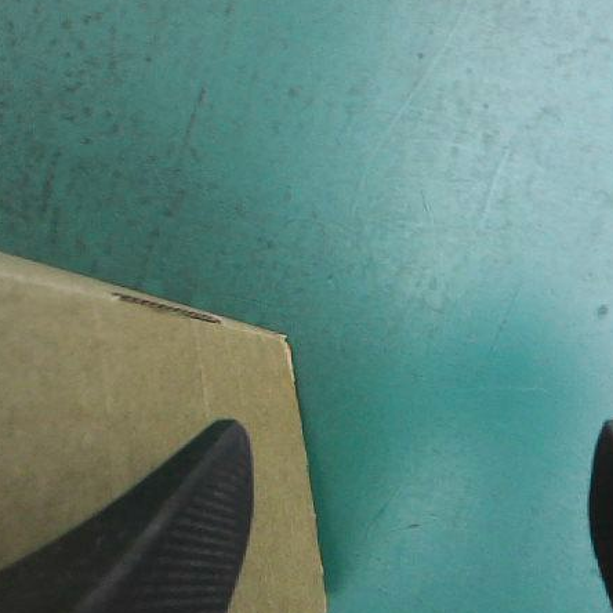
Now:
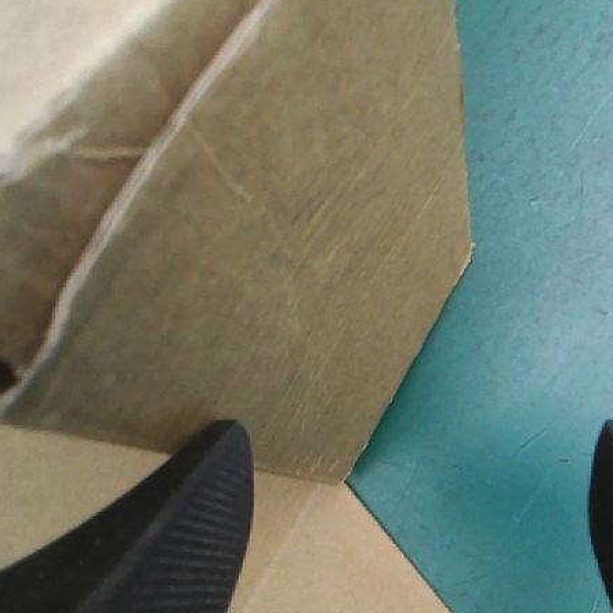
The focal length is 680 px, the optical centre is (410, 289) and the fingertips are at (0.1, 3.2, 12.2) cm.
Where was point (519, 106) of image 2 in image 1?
[292, 182]
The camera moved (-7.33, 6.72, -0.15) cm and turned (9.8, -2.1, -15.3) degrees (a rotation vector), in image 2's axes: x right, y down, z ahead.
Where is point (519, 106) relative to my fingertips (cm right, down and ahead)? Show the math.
Match in image 1: (292, 182)
Lens distortion: small
With the camera's turn undone = (292, 182) rotated by (-9.8, 2.1, 15.3) degrees = (335, 275)
Disparity in x = 335 - 519 = -184 px
Pixels from centre = 335 - 410 = -75 px
Depth = (focal length × move right - pixels from centre × move ahead) / disparity = (680 × (-7.33) - (-75) × (-0.15)) / (-184) = (-4984.4 - 11.25) / (-184) = -4995.65 / (-184) = 27.2 cm
Right of the camera = (x - centre x) × depth / focal length = (519 - 410) × 27.2 / 680 = 4.4 cm
Down from the camera = (y - centre y) × depth / focal length = (106 - 289) × 27.2 / 680 = -7.3 cm
Offset = (right, down, depth) - fingertips = (4.4, -7.3, 27.2) - (0.1, 3.2, 12.2) = (4.3, -10.5, 15.0) cm
Between the fingers? no
